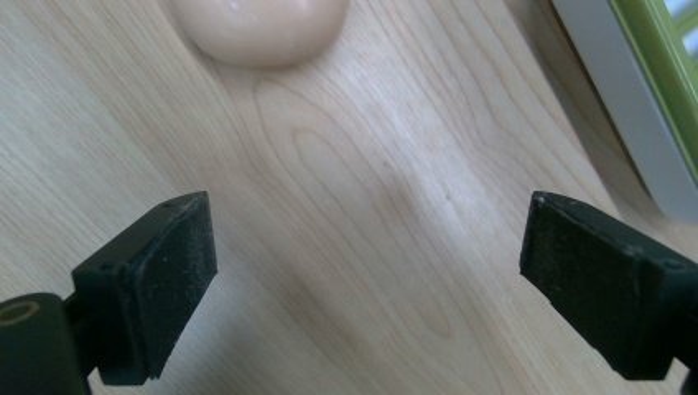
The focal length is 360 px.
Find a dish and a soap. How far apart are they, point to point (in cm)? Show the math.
Dish: pixel (632, 99), depth ≈ 11.9 cm
Soap: pixel (254, 28), depth ≈ 10.8 cm
Offset in the image plane ≈ 12.6 cm
Depth offset = 11.9 - 10.8 = 1.1 cm
Distance = sqrt(offset in the image plane^2 + depth offset^2) = sqrt(12.6^2 + 1.1^2) = 12.6 cm
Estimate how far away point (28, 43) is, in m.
0.11
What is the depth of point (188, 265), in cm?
8.0
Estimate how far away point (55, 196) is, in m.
0.12
